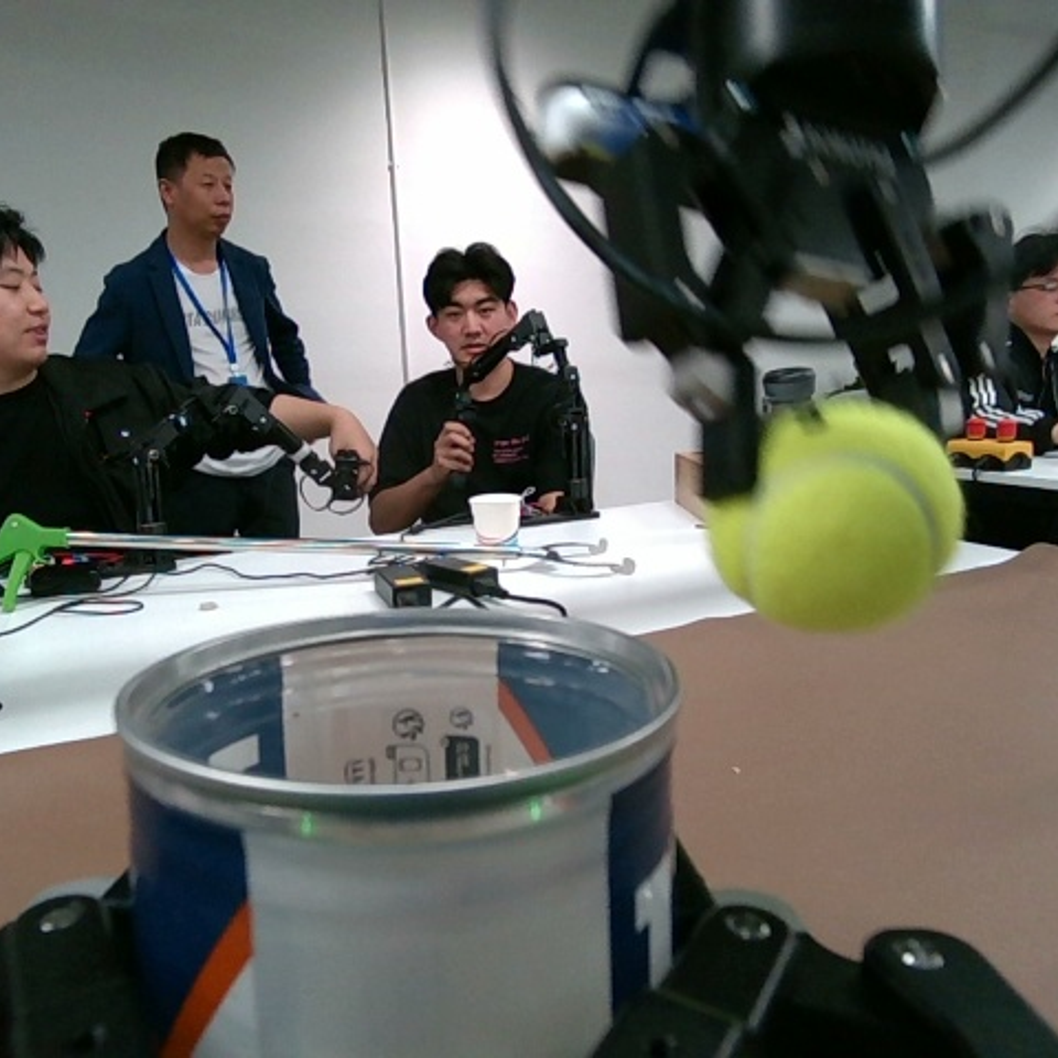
Does a 30 mm opening suffice to grasp the ball across its width? (yes/no) Answer: no
The can or the ball: which one is nearer the camera? Answer: can
